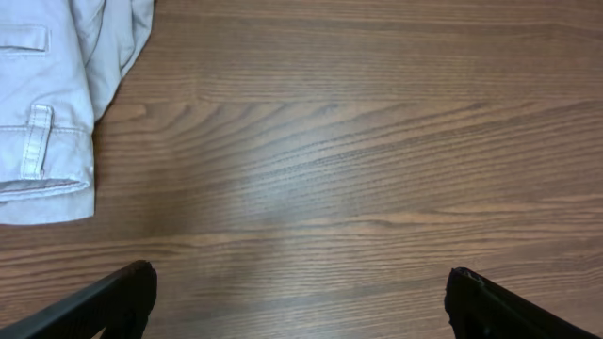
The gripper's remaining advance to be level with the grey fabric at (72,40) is 17.6 cm.
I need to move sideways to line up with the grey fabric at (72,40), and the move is 17.3 cm left.
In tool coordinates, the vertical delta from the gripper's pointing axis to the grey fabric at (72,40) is 5.9 cm up.
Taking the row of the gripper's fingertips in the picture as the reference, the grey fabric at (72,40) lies above it.
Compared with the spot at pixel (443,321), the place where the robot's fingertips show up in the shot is higher.
